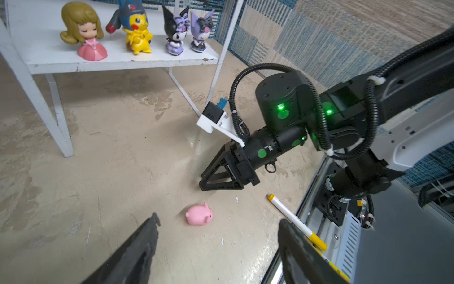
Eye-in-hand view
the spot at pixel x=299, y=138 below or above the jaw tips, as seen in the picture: above
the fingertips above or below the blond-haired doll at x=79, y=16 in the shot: below
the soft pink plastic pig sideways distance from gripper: left by 2.9 cm
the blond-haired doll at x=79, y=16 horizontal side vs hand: left
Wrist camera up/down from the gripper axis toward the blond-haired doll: up
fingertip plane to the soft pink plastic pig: 12.4 cm
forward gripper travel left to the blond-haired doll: 15.4 cm
